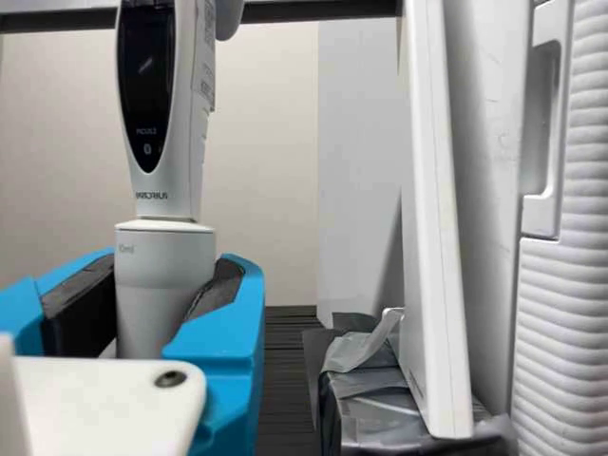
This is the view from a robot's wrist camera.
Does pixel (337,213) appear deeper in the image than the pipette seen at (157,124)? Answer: Yes.
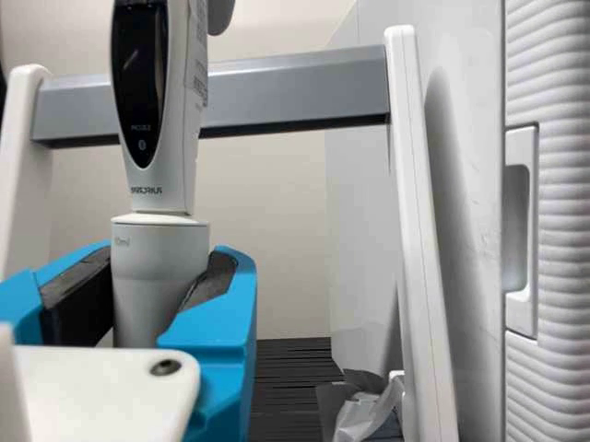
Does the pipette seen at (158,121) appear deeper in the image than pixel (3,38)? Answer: No.
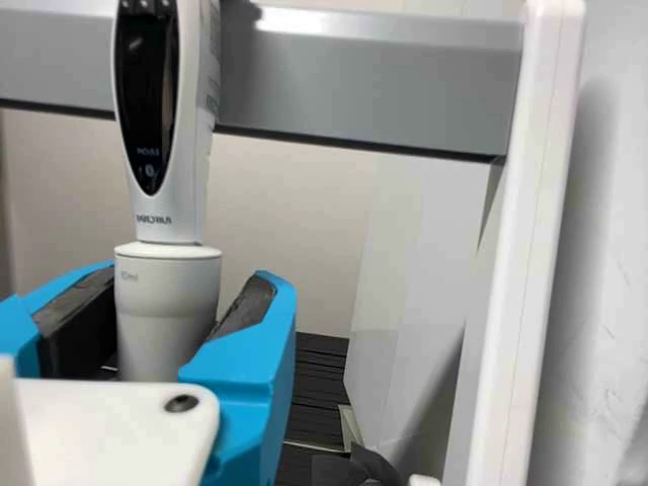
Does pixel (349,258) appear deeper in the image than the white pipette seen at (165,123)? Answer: Yes.
